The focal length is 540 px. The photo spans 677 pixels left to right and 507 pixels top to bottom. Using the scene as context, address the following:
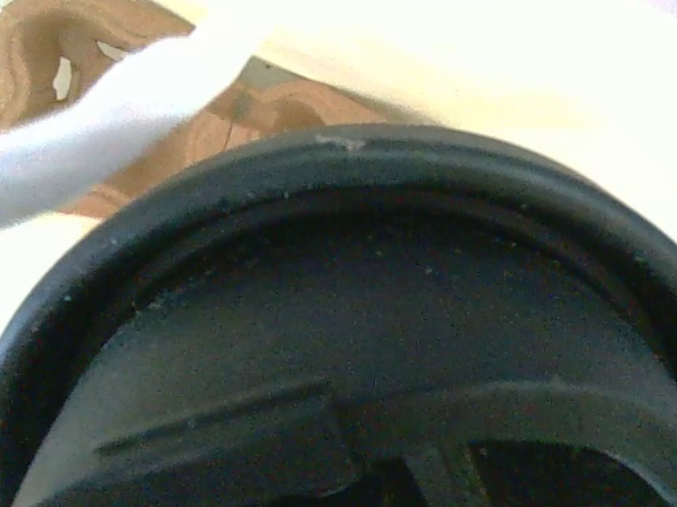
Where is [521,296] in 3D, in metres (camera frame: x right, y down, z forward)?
(0.021, 0.005, 0.062)

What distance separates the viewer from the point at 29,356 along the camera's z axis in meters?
0.072

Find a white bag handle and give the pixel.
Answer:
(100,128)

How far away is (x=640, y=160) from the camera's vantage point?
338 mm

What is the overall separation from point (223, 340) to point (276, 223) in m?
0.017

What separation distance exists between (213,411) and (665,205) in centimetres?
37.3

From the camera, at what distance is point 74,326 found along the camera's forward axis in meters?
0.073

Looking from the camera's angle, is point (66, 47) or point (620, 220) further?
point (66, 47)

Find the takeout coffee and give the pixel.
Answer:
(361,355)

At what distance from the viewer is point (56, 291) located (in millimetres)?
69

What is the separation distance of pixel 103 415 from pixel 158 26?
0.239 m

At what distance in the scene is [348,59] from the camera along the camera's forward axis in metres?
0.315

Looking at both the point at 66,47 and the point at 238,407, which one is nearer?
the point at 238,407

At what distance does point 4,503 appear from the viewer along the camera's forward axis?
72 mm

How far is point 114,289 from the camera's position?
72mm

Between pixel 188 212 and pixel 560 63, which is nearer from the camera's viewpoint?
pixel 188 212

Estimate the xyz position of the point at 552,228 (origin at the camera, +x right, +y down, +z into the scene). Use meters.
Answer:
(0.028, -0.003, 0.070)

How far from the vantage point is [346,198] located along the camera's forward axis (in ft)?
0.225

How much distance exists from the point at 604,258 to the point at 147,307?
61 millimetres
